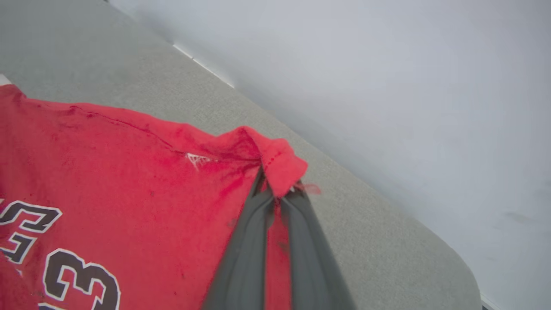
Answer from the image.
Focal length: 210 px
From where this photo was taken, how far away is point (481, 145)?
354 mm.
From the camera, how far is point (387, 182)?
530 mm.
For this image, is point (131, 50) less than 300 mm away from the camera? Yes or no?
No.
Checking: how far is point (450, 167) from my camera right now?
412 mm.
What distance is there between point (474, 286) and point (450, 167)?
211 mm.
